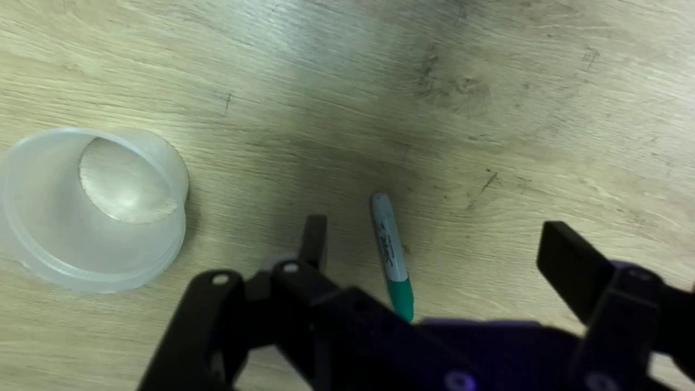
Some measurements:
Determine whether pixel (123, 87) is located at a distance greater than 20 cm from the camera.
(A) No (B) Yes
(B)
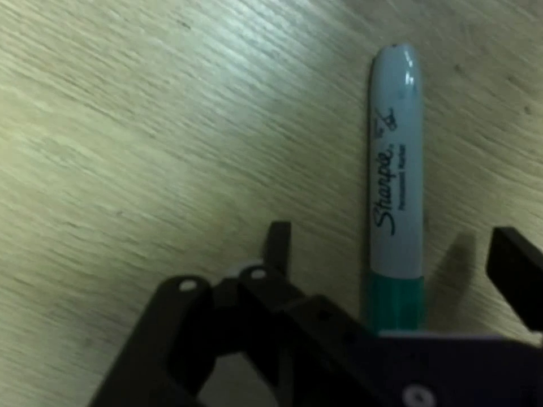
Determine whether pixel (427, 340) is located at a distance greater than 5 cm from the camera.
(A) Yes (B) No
(A)
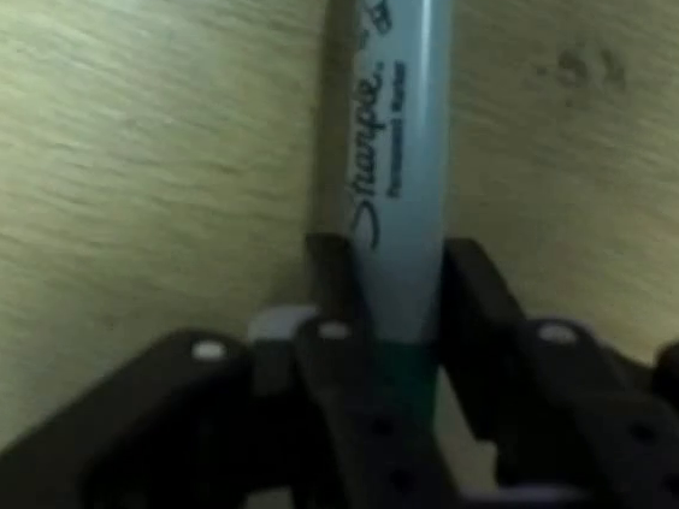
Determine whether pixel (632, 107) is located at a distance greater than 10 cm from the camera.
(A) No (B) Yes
(B)
